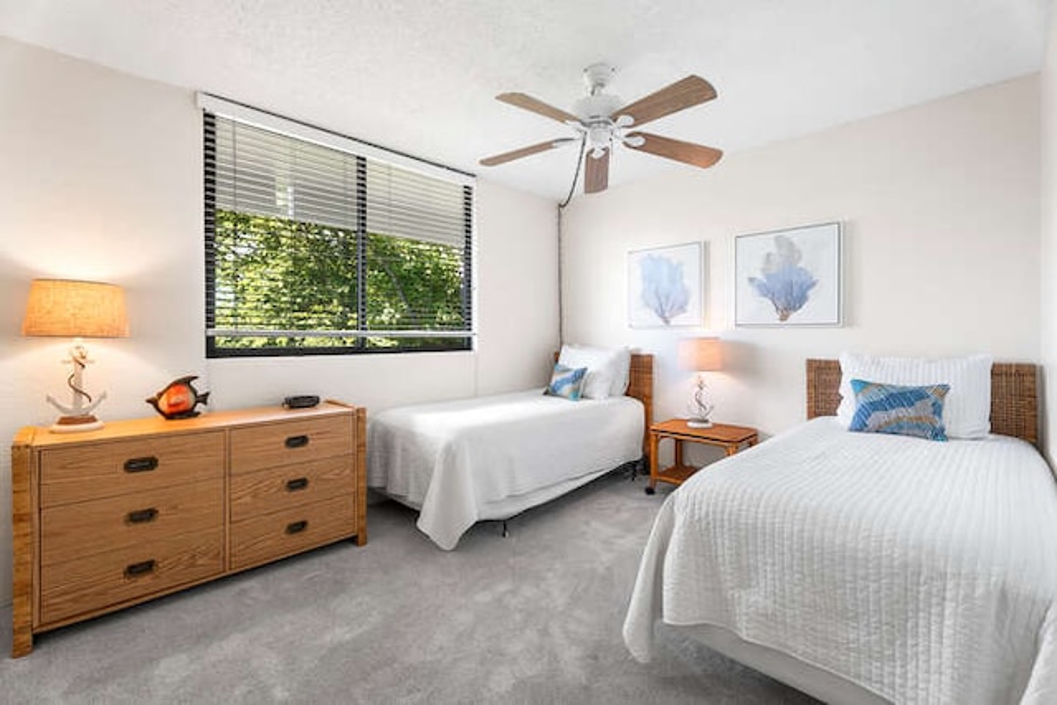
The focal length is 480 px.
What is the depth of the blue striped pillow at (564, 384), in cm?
372.5
